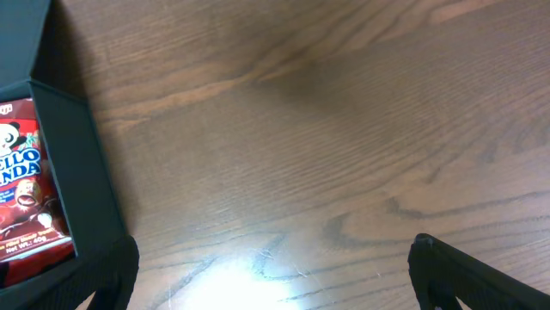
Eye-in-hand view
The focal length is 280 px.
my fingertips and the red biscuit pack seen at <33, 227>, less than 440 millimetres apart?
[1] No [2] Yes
[2] Yes

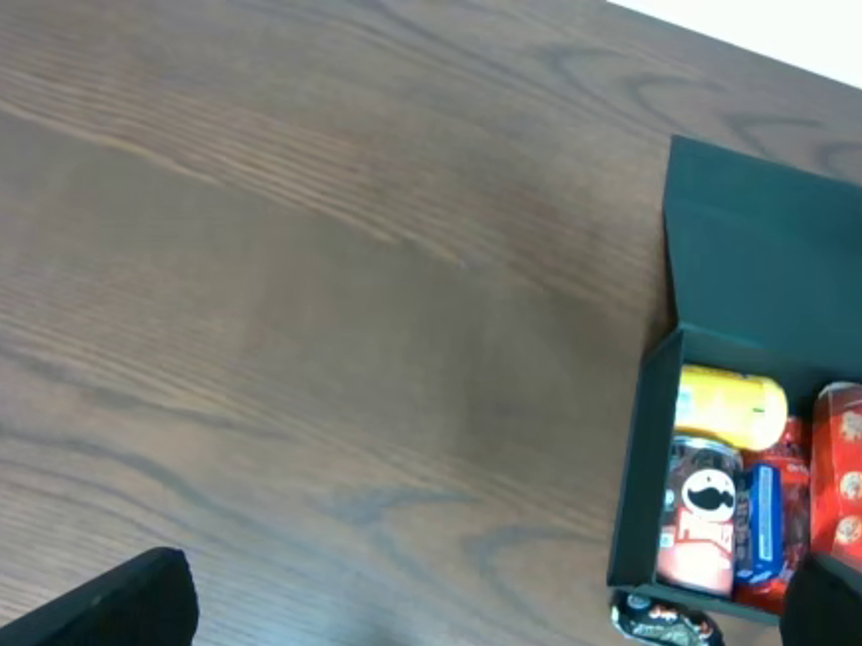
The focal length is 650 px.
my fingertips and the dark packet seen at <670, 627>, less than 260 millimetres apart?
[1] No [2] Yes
[1] No

